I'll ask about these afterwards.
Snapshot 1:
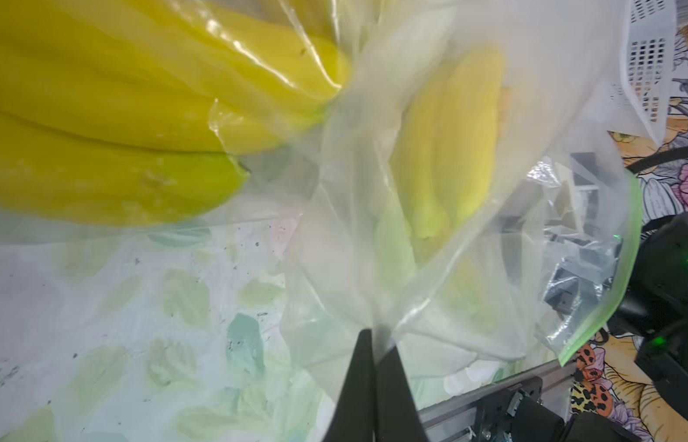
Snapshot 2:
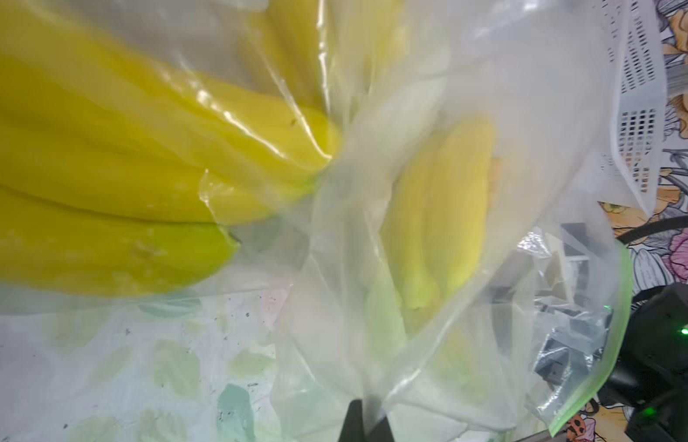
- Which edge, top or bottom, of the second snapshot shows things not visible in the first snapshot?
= top
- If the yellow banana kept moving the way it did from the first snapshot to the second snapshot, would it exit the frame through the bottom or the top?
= the bottom
